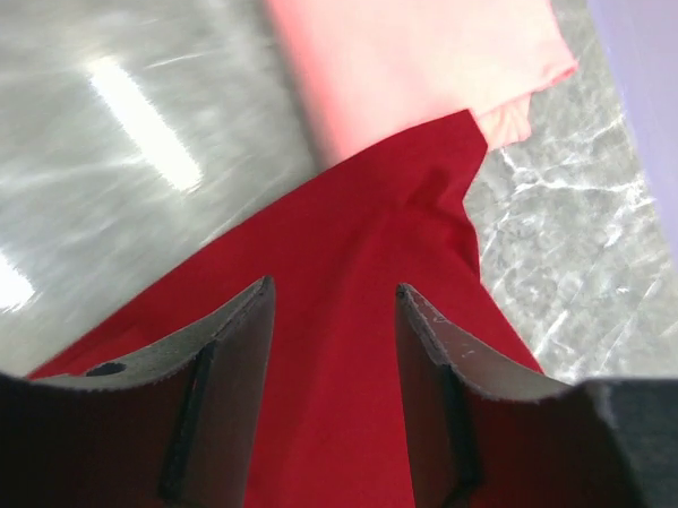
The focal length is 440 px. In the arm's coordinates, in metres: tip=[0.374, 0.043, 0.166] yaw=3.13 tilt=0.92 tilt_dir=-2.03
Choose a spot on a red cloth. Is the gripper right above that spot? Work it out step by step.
Red cloth: pixel (379, 222)
Spot straight below the gripper: (229, 249)
Offset right in the image ≈ 0.102 m
Offset up in the image ≈ 0.016 m
Image right, in the arm's axes = (cos(yaw), sin(yaw)) = (cos(3.13), sin(3.13)) = (-1.000, 0.012)
Image up, in the arm's axes = (-sin(yaw), cos(yaw)) = (-0.012, -1.000)
Move = offset right * image right + offset up * image up = 0.102 * (-1.000, 0.012) + 0.016 * (-0.012, -1.000) = (-0.102, -0.015) m
New position = tip + move = (0.374, 0.043) + (-0.102, -0.015) = (0.272, 0.028) m
Length of the move = sqrt((-0.102)^2 + (-0.015)^2) = 0.103 m
Lined up (within 0.02 m)? 0.103 >= 0.02, so no
